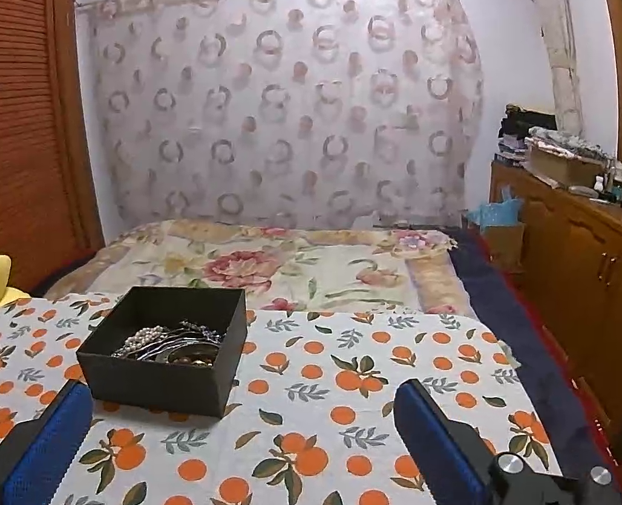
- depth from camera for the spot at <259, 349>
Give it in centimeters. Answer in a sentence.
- The distance between the lens and the spot at <259, 349> is 37.3 cm.
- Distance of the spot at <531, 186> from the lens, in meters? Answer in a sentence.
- The spot at <531, 186> has a depth from the camera of 1.643 m.
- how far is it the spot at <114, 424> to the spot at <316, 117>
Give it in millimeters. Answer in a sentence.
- From the spot at <114, 424> to the spot at <316, 117> it is 2000 mm.
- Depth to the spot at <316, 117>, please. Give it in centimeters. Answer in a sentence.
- The z-distance from the camera to the spot at <316, 117> is 202.7 cm.
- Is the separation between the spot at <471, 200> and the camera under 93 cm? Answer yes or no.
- No.
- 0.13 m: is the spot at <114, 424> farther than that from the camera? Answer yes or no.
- Yes.
